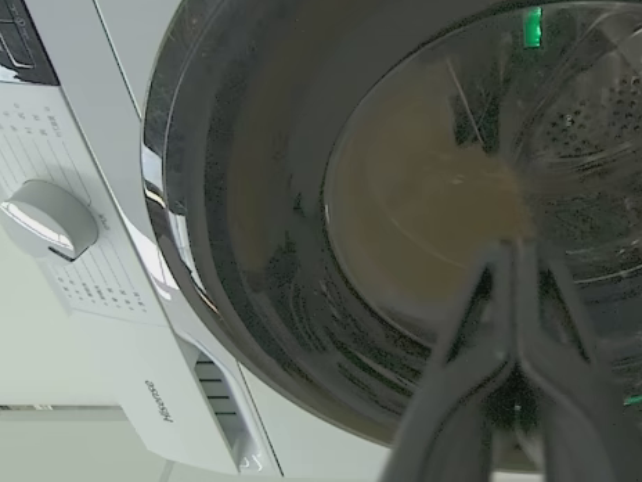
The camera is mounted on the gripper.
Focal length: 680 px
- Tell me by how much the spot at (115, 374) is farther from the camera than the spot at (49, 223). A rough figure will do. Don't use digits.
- nine centimetres
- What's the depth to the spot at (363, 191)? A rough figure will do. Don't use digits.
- forty-three centimetres
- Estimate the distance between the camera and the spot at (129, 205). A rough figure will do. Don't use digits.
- forty-nine centimetres
